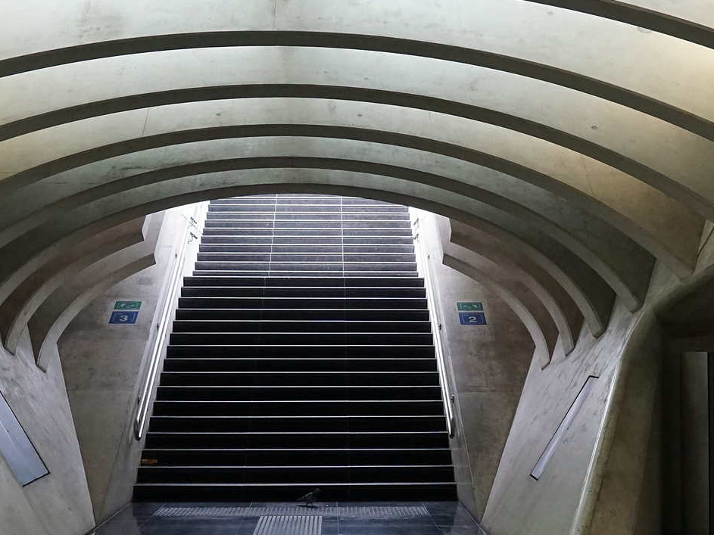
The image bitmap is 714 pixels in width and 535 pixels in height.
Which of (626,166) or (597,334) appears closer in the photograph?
(626,166)

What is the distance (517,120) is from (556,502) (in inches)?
168

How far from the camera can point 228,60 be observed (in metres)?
8.53

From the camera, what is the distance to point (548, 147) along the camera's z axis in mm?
10145

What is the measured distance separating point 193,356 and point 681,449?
8862mm

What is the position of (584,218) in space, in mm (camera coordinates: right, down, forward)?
(2508, -550, 11448)

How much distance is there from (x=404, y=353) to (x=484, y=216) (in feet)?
18.8

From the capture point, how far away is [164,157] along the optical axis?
1094cm

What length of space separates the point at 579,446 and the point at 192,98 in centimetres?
564

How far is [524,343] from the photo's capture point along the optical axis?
17.2 m

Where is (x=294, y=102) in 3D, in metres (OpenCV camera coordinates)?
(-0.60, -1.59, 9.76)

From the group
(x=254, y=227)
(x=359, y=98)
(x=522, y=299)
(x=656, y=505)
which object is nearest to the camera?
(x=359, y=98)

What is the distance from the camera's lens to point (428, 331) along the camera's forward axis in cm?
1853

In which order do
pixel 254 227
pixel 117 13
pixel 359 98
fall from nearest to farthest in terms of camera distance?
pixel 117 13 < pixel 359 98 < pixel 254 227

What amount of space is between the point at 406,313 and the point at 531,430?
5.37m

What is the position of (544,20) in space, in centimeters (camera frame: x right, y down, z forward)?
(135, -180, 743)

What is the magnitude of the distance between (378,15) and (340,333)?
37.4 feet

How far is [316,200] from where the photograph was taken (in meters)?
25.4

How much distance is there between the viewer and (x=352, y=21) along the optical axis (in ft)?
23.6

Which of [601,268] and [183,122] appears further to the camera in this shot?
[601,268]

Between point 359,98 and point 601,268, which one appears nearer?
point 359,98

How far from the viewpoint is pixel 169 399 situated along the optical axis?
54.4ft

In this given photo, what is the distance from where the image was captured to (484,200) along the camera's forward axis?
1125 centimetres
